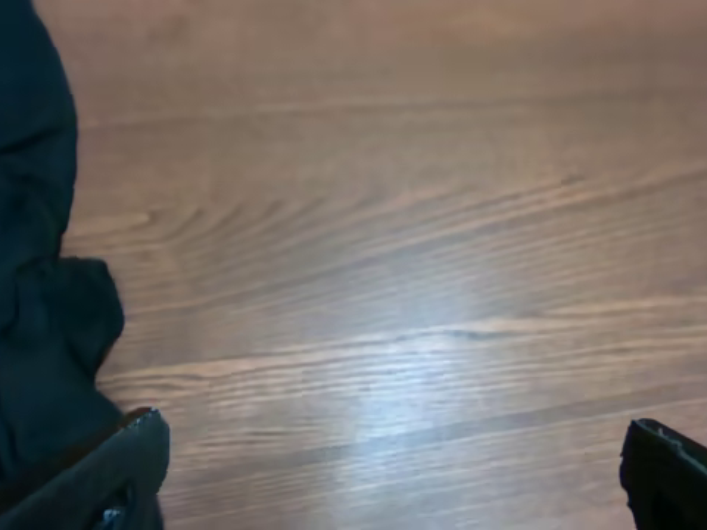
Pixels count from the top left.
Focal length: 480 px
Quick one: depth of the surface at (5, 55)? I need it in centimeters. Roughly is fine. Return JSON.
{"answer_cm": 41}
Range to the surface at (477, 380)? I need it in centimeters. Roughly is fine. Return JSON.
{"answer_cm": 34}
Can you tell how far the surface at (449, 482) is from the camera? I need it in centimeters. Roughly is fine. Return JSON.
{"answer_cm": 32}
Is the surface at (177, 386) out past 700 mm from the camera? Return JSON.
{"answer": false}
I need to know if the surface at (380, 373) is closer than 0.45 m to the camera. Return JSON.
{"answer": true}
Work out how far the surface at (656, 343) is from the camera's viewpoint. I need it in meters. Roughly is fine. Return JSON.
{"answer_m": 0.36}
